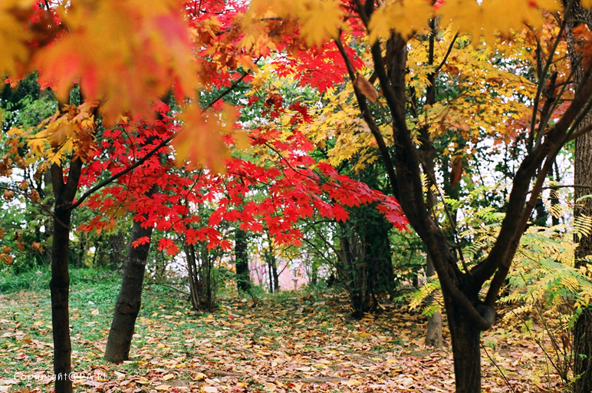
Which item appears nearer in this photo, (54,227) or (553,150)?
(553,150)

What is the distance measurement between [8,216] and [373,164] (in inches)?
302

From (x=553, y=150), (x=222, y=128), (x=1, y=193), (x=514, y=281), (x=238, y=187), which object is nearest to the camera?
(x=222, y=128)

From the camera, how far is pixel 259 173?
3.66 m

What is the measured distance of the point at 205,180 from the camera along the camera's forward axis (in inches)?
159

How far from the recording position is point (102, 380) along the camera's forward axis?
148 inches

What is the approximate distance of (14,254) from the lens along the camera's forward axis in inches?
338

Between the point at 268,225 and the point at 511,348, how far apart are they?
166 inches

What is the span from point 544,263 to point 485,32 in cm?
252

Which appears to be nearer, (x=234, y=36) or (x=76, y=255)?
(x=234, y=36)

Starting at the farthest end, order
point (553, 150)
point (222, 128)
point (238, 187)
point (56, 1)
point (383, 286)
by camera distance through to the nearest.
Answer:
point (383, 286)
point (238, 187)
point (56, 1)
point (553, 150)
point (222, 128)

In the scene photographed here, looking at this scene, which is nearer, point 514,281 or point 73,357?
point 514,281

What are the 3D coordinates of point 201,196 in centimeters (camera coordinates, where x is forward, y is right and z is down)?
(427, -92, 0)

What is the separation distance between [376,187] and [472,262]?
8.65ft

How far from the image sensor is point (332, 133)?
4207 millimetres

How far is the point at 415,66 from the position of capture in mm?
3295

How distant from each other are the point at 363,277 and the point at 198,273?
294cm

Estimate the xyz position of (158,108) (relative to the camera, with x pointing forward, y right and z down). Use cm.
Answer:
(360, -113, -72)

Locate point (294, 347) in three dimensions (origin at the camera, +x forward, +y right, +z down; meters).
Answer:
(5.84, -0.03, 2.00)

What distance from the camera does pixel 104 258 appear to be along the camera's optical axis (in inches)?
451

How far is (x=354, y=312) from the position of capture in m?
7.50

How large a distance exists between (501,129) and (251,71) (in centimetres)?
399

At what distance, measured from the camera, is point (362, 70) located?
5336mm
